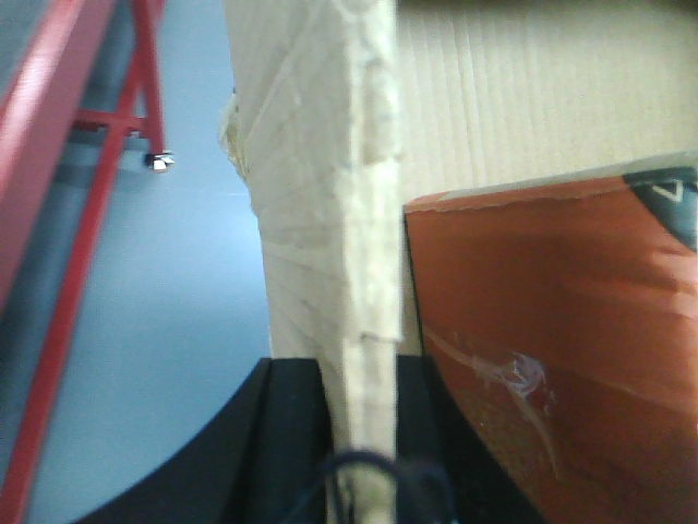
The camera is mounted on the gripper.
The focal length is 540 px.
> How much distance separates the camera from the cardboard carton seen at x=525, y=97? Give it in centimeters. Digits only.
28.6
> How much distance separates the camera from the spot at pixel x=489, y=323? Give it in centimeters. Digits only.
18.9
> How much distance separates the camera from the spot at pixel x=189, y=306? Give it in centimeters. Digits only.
104.2
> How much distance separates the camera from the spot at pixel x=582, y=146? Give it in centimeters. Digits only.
29.1
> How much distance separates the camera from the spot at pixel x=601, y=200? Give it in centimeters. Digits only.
12.2
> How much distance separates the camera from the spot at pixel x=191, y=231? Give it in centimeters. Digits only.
104.4
